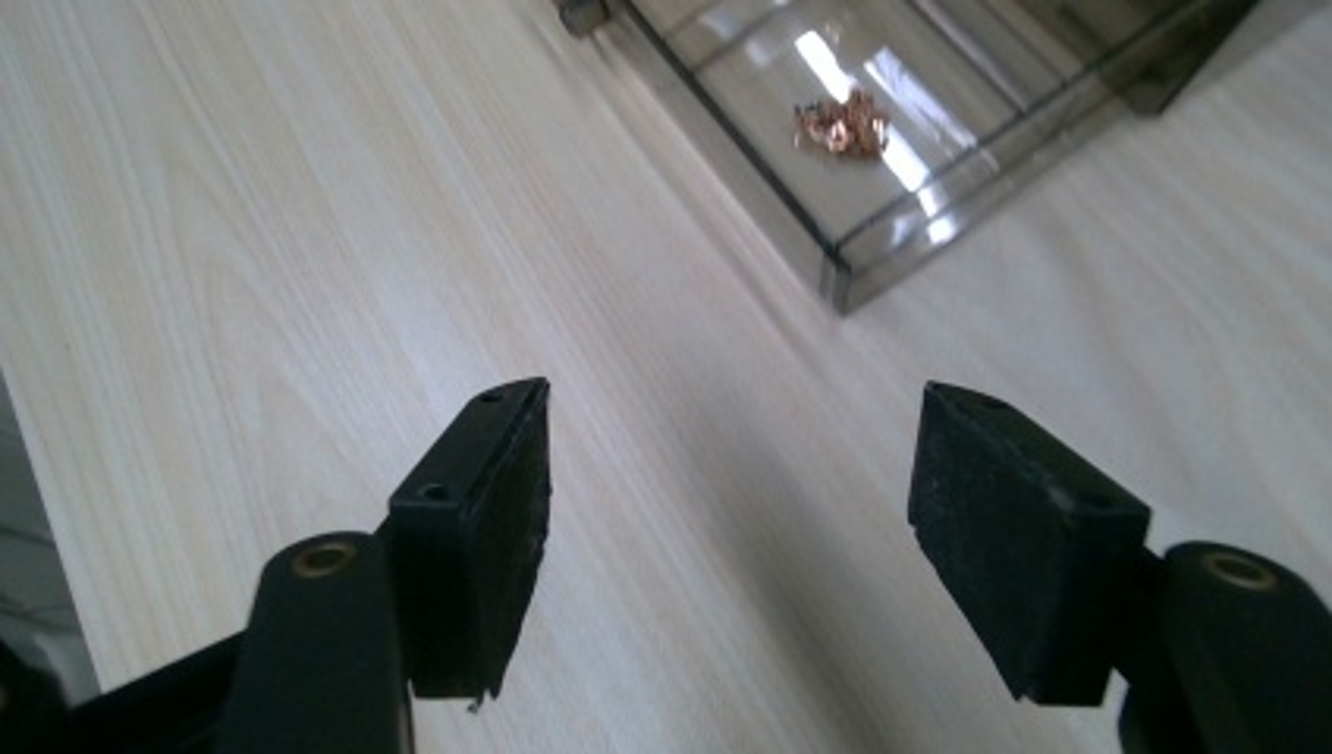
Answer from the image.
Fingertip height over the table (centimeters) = 4.8
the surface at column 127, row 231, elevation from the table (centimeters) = 0.0
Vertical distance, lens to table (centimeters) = 15.9
